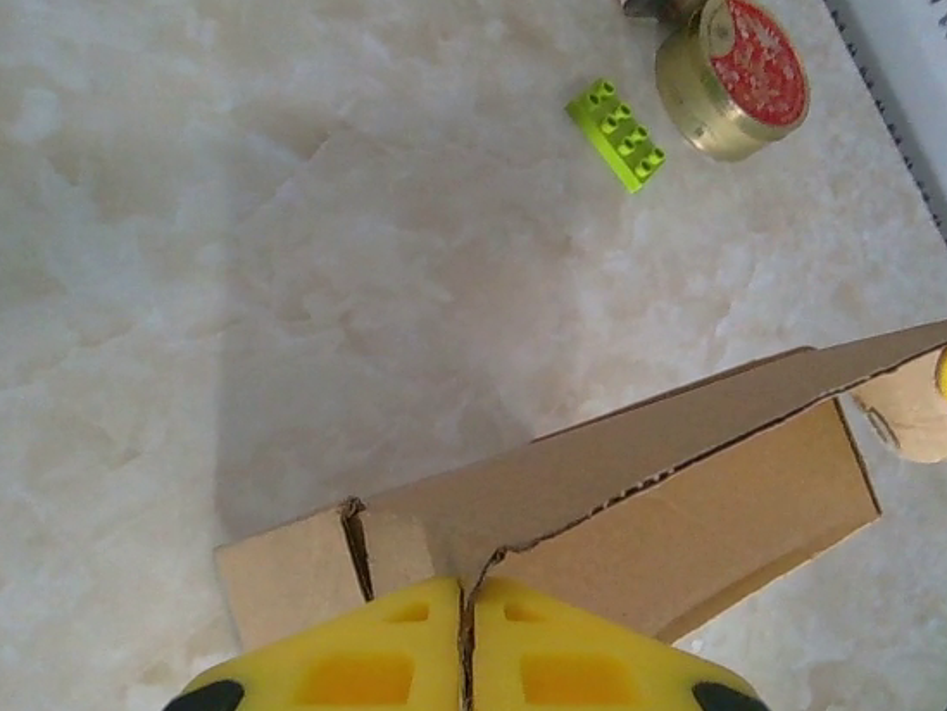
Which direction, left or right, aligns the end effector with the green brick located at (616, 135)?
Right.
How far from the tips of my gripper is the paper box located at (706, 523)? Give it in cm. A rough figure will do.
Around 9 cm.
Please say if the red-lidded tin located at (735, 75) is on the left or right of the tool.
Right.
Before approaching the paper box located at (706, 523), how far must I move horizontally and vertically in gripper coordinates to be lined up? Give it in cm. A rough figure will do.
Right by 6 cm; down by 3 cm.
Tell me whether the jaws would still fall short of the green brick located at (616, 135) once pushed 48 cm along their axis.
Nope.
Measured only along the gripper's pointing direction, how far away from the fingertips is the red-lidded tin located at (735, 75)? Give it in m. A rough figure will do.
Around 0.38 m.
